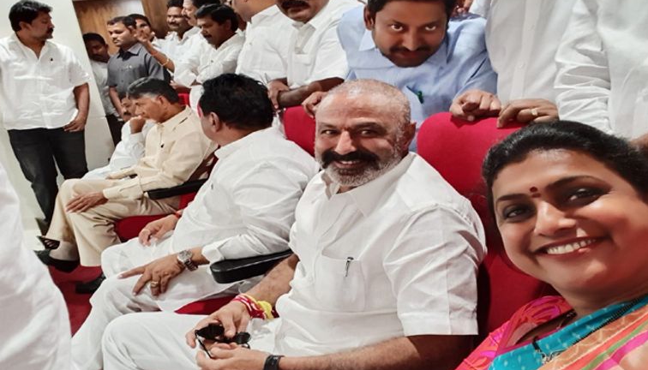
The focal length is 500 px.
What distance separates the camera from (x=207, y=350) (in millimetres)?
1321

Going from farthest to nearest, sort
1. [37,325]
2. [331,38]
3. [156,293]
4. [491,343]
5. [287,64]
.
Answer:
[287,64] → [331,38] → [156,293] → [491,343] → [37,325]

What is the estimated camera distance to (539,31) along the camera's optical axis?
4.46 ft

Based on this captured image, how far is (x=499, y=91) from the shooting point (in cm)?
143

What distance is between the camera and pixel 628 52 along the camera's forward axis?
3.44 feet

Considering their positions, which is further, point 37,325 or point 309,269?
point 309,269

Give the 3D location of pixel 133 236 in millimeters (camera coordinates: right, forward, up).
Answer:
(-1055, 2802, -287)

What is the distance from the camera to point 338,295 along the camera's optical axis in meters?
1.20

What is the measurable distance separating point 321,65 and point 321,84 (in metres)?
0.14

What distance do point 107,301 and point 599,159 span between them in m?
1.77

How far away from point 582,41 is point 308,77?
1529 millimetres

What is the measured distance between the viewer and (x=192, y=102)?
3675 mm

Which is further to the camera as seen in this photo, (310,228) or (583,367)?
(310,228)

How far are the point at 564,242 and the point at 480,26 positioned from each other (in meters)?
1.04

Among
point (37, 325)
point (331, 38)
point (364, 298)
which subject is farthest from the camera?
point (331, 38)

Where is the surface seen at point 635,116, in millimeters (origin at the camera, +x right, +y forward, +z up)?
(638, 1026, 141)

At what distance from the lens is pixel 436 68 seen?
156 centimetres

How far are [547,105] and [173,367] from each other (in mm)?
1251

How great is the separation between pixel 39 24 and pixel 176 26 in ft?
5.78

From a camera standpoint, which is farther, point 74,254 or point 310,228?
point 74,254

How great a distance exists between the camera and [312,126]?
79.5 inches

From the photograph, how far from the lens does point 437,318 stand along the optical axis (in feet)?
3.40

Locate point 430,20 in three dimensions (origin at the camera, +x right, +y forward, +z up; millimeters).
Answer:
(315, 1486, 484)
